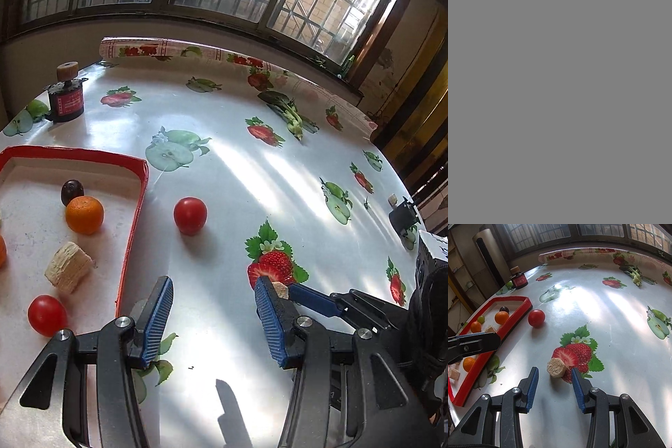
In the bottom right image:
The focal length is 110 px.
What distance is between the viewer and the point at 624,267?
310mm

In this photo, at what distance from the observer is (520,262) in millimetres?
1465

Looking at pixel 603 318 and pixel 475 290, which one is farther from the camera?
pixel 475 290

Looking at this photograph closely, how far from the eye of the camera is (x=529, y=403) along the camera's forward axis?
2.76 inches

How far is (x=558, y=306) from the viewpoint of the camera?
0.755 ft

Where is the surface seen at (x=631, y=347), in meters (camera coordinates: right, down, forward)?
(0.109, 0.015, 0.134)

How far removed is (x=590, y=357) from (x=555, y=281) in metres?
0.297

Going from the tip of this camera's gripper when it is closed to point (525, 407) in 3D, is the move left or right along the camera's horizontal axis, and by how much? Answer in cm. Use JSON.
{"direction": "left", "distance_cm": 1.8}

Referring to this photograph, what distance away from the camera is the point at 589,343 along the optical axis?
0.155 metres

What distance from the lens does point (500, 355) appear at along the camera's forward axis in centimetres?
17.8

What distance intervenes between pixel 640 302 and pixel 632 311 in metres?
0.051

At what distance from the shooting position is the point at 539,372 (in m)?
0.143

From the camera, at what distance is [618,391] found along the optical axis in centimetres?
10.3

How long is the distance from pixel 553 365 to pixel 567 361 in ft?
0.086

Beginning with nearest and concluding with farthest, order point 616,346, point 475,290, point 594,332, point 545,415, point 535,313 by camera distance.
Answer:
1. point 545,415
2. point 616,346
3. point 594,332
4. point 535,313
5. point 475,290

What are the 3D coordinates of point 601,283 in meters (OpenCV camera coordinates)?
(0.123, -0.156, 0.266)

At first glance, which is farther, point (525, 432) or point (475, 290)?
point (475, 290)

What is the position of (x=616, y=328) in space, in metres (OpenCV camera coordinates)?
(0.095, -0.014, 0.161)

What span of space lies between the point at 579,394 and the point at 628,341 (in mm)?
117

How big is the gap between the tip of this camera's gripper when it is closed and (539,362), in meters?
0.036

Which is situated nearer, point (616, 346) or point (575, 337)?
point (616, 346)

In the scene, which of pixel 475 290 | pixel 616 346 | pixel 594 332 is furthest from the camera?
pixel 475 290

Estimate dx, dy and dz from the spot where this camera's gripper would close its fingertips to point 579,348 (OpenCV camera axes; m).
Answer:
(0.036, -0.027, 0.027)

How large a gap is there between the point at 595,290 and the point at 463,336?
28.0 centimetres

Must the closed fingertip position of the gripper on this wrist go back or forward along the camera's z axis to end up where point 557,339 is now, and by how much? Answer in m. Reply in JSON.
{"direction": "forward", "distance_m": 0.045}

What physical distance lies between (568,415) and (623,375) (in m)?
0.085

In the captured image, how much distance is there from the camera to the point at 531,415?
105 millimetres
